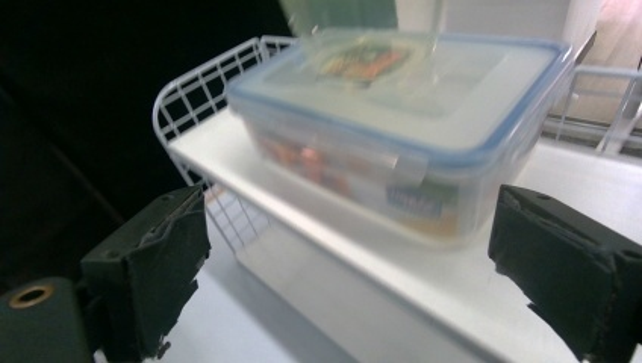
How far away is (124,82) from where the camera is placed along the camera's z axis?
3.601 feet

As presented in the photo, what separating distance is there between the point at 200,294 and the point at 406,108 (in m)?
0.394

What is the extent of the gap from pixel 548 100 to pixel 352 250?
0.130 meters

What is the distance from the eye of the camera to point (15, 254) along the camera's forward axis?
1035mm

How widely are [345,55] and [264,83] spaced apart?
0.060 metres

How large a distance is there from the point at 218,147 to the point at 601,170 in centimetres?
29.4

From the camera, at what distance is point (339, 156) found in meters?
0.182

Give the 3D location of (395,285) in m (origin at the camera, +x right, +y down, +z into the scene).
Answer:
(0.038, 0.053, 0.168)

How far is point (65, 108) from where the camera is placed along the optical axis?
1019 millimetres

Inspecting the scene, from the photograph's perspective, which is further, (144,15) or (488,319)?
(144,15)

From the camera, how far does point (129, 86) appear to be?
1.112 metres

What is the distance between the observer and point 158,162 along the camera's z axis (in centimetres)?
126.8

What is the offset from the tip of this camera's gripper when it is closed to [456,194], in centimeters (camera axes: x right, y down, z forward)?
(5.2, -0.1, 3.4)

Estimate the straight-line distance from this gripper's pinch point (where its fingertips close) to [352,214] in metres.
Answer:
0.098

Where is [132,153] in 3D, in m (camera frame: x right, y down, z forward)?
(-0.686, -0.101, 1.195)

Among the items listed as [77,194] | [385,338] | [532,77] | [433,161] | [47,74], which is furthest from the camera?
[77,194]

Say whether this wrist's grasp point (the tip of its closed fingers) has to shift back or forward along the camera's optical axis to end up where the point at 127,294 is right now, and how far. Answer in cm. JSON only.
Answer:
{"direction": "back", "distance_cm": 4.9}

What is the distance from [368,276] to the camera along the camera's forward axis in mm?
179

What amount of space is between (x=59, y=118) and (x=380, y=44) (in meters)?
1.168

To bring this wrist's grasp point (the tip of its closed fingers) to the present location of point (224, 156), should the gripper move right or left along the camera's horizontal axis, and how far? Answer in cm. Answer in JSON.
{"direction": "left", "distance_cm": 9.5}

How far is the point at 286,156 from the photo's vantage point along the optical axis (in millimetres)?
231

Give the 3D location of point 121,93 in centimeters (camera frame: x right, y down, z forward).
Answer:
(-66.9, -29.7, 110.2)

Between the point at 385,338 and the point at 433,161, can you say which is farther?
the point at 385,338

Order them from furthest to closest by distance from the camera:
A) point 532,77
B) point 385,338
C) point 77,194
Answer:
point 77,194 > point 385,338 > point 532,77

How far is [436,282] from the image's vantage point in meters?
0.164

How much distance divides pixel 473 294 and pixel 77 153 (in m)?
1.282

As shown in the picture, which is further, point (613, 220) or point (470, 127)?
point (613, 220)
